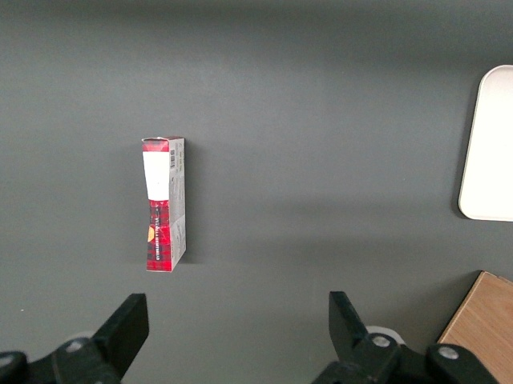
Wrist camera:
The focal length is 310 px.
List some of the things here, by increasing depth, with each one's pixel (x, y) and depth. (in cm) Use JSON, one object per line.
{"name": "red and white box", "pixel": [163, 158], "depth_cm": 43.5}
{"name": "brown wooden board", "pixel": [482, 324], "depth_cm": 53.4}
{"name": "white plastic tray", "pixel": [486, 191], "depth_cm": 54.4}

